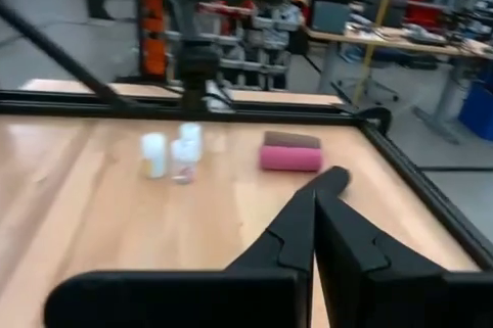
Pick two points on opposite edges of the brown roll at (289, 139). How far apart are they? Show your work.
Real span ≈ 9.9 cm
Edge pixels: (264, 138), (319, 142)
Span in pixels = √((319 − 264)² + (142 − 138)²) = 55 px
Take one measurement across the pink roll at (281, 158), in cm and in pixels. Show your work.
Real span ≈ 10.4 cm
Edge pixels: (259, 157), (321, 160)
Span in pixels = √((321 − 259)² + (160 − 157)²) = 62 px
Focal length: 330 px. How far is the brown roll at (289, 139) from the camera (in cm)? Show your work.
Distance from the camera = focal length × real span / span in pixels = 330 × 9.9 / 55 = 59.4 cm
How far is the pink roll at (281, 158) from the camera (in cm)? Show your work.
Distance from the camera = focal length × real span / span in pixels = 330 × 10.4 / 62 = 55.4 cm
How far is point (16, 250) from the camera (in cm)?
35.0
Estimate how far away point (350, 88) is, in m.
3.49
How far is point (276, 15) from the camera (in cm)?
214.5
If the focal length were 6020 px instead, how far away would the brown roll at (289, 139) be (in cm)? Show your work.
Distance from the camera = focal length × real span / span in pixels = 6020 × 9.9 / 55 = 1083.6 cm
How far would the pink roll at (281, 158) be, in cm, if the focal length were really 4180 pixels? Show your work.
Distance from the camera = focal length × real span / span in pixels = 4180 × 10.4 / 62 = 701.2 cm
